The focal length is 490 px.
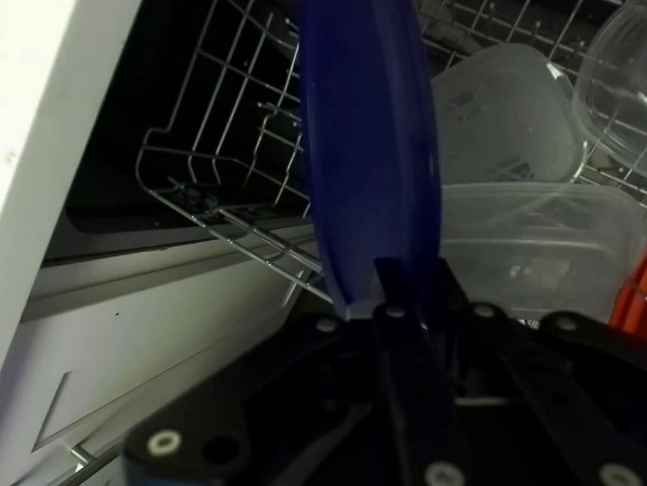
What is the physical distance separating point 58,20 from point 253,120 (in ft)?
1.210

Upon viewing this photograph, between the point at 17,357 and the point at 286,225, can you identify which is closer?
the point at 17,357

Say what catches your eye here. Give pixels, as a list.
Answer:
- dark blue round lid [371, 155]

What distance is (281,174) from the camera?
0.607 metres

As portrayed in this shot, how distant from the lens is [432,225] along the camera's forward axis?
14.9cm

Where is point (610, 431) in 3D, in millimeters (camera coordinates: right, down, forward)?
(45, 30, 77)

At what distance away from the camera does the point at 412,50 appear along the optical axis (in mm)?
142

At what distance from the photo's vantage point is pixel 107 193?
434 mm

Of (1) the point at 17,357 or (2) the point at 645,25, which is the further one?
(2) the point at 645,25

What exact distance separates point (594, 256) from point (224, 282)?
416mm

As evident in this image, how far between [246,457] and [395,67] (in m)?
0.111

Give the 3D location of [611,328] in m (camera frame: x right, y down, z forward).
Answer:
(0.070, 0.021, 0.120)

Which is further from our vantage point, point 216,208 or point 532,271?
point 216,208

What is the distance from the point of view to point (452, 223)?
1.473ft

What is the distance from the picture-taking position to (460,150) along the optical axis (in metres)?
0.454

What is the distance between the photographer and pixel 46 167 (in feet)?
0.850

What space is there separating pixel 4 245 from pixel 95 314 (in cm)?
15.5

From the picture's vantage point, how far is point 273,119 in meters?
0.593
